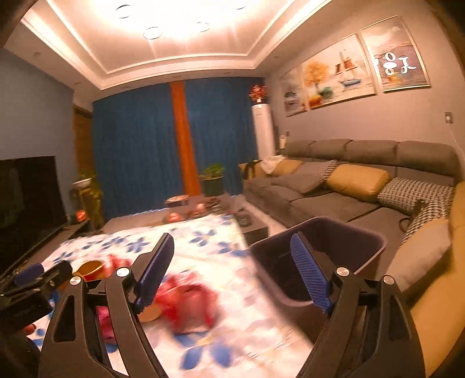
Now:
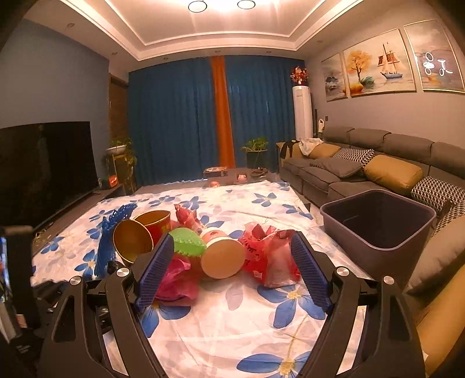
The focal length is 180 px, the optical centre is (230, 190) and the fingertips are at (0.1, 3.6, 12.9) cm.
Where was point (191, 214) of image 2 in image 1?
[123, 262]
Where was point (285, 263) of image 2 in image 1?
[199, 311]
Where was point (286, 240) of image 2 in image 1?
[192, 292]
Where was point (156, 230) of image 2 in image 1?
[92, 279]
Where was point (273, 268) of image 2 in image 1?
[185, 316]
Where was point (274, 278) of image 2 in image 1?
[186, 325]
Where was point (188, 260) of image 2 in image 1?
[106, 309]
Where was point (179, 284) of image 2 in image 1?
[107, 326]
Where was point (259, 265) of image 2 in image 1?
[170, 313]
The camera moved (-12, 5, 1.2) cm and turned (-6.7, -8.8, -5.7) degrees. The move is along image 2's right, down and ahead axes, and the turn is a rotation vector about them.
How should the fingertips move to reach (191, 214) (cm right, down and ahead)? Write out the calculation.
Match in image 1: (123, 262)
Lens distortion: too large to triangulate
Estimated depth ~ 35.4 cm
Right of the camera ~ -7.9 cm
Down from the camera ~ 4.9 cm
From the fingertips = (right, down, depth) - fingertips = (-7.9, 4.9, 35.4) - (0.1, 3.6, 12.9) = (-8.0, 1.3, 22.5) cm
Between the fingers? no
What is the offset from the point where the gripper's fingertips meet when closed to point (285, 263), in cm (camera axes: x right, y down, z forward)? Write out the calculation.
Match in image 1: (199, 311)
Lens distortion: too large to triangulate
Estimated depth ~ 25.3 cm
Right of the camera ~ 8.4 cm
Down from the camera ~ 11.3 cm
From the fingertips = (right, down, depth) - fingertips = (8.4, 11.3, 25.3) - (0.1, 3.6, 12.9) = (8.3, 7.7, 12.4) cm
Between the fingers? no
